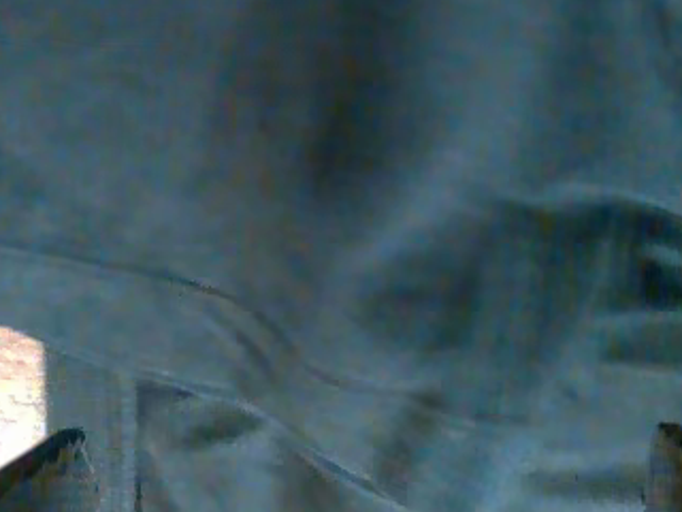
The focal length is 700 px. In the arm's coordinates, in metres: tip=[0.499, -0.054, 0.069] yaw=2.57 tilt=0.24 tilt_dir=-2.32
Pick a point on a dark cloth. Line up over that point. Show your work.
Dark cloth: at (512, 141)
Spot straight below the gripper: (357, 284)
Offset right in the image ~ 0.037 m
Offset up in the image ~ 0.036 m
Image right, in the arm's axes = (cos(yaw), sin(yaw)) = (cos(2.57), sin(2.57)) = (-0.841, 0.541)
Image up, in the arm's axes = (-sin(yaw), cos(yaw)) = (-0.541, -0.841)
Move = offset right * image right + offset up * image up = 0.037 * (-0.841, 0.541) + 0.036 * (-0.541, -0.841) = (-0.051, -0.010) m
Target = tip + move = (0.499, -0.054) + (-0.051, -0.010) = (0.448, -0.064) m
Length of the move = sqrt((-0.051)**2 + (-0.010)**2) = 0.052 m
Already lined up (within 0.02 m)? 0.052 >= 0.02, so no
